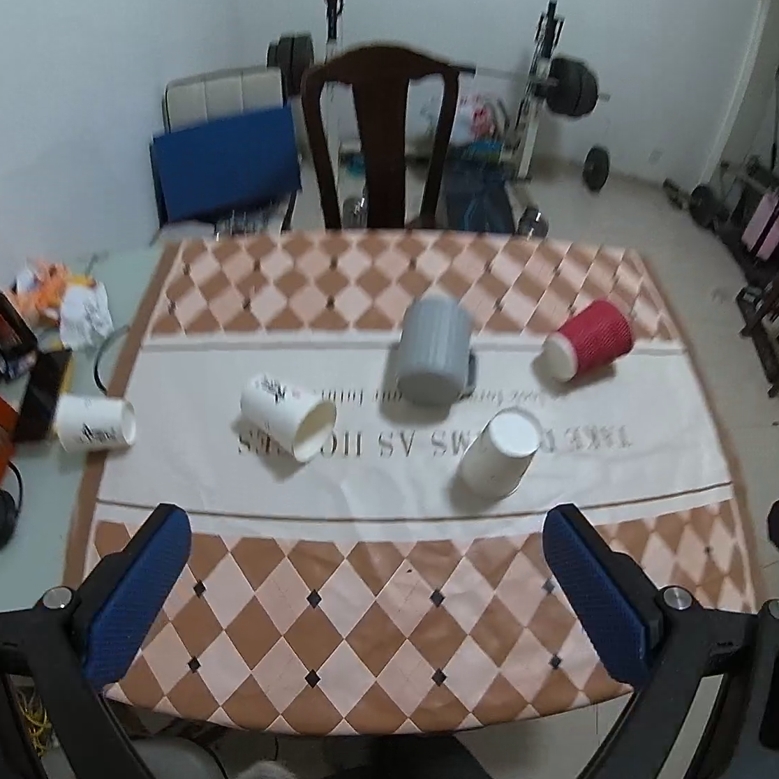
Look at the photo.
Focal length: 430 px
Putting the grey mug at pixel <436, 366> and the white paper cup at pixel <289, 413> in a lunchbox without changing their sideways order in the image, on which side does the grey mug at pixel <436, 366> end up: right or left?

right

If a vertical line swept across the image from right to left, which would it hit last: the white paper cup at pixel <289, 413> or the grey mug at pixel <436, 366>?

the white paper cup

